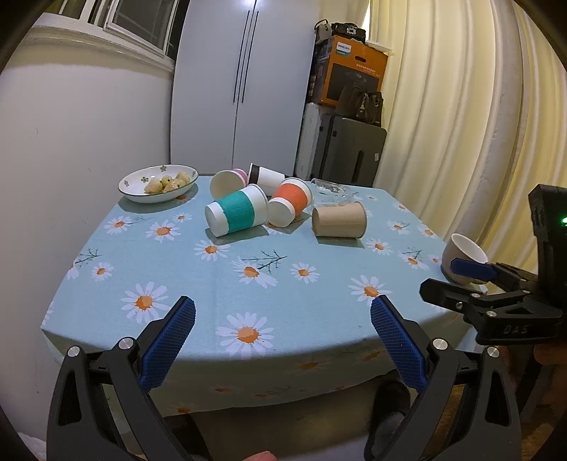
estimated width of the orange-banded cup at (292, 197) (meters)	0.060
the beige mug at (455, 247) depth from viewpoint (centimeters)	31.6
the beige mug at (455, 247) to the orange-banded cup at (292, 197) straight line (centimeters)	32.6
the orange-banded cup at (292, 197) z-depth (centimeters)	39.2
